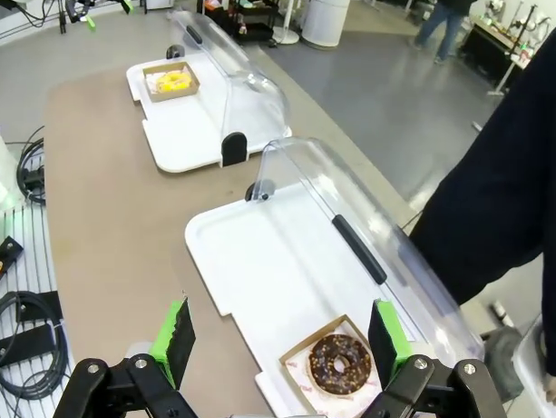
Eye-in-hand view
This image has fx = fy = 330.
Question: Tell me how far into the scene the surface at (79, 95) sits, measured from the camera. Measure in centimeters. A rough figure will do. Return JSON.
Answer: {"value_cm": 75}

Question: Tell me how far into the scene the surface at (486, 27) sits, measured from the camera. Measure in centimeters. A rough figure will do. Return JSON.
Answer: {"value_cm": 347}

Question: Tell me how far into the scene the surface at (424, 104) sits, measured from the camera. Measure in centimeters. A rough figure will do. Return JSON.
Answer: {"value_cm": 286}

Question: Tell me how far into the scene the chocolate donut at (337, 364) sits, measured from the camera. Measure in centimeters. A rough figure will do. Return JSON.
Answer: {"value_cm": 42}

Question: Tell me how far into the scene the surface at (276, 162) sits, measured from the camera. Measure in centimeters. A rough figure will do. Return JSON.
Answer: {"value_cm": 50}

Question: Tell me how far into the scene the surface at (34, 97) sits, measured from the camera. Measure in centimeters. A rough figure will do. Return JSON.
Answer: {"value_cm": 193}

